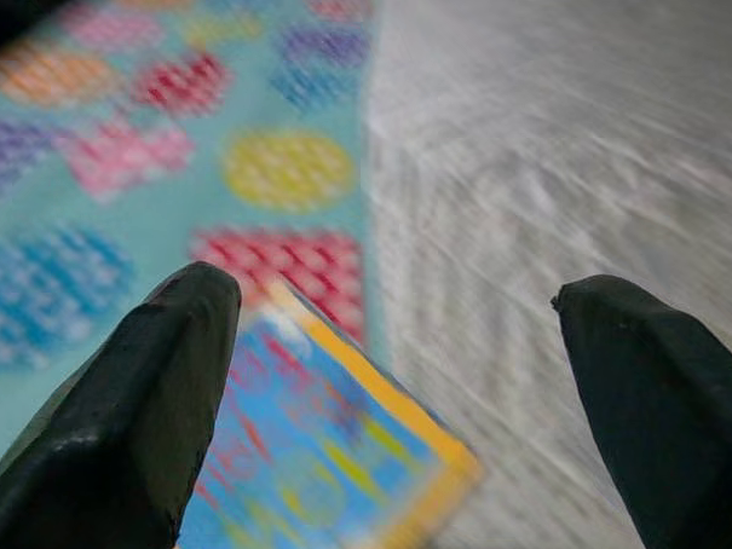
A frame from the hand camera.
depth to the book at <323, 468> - 28.2 cm
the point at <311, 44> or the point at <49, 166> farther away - the point at <311, 44>
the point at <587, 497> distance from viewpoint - 29.2 cm
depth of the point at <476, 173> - 53.2 cm
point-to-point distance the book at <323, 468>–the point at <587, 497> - 15.6 cm
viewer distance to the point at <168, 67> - 66.1 cm
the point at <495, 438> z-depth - 31.6 cm
